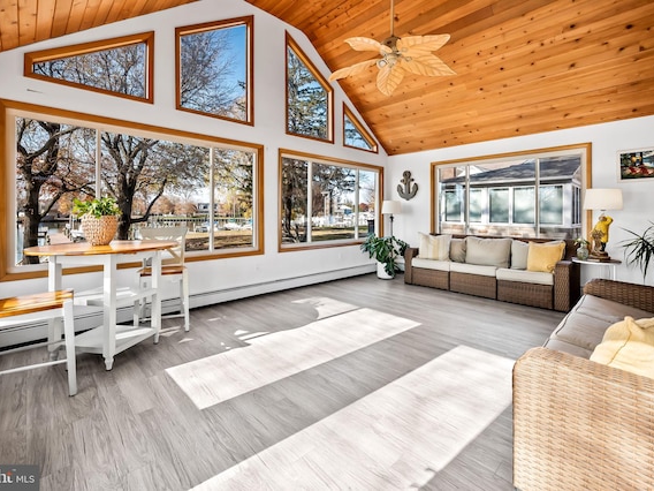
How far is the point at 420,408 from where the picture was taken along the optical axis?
214 cm

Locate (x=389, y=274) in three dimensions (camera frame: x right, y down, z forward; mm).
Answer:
(1242, 584, 6546)

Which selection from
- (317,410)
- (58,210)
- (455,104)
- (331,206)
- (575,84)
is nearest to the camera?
(317,410)

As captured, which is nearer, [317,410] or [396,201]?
[317,410]

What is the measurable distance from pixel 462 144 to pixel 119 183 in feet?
18.5

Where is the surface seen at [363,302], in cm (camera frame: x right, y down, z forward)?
(53, 83, 482)

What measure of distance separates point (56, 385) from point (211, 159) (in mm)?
3186

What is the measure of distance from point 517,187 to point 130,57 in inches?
286

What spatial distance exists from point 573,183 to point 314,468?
7.75 m

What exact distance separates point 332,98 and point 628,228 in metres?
5.17

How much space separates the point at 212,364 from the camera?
2.78 meters

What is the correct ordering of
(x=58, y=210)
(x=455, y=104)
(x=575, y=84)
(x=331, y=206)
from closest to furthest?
(x=58, y=210)
(x=575, y=84)
(x=455, y=104)
(x=331, y=206)

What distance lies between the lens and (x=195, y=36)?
4524mm

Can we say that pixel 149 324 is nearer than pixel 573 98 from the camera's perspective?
Yes

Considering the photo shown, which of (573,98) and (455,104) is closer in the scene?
(573,98)

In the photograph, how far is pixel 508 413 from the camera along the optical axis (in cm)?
207

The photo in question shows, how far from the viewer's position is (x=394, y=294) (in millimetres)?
5316

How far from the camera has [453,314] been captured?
4.24 metres

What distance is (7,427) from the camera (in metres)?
1.95

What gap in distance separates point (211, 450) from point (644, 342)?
2035mm

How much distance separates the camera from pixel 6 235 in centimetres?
319

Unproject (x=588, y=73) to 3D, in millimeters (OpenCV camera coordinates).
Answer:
(3345, -2194, 4223)

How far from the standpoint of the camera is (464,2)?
417cm
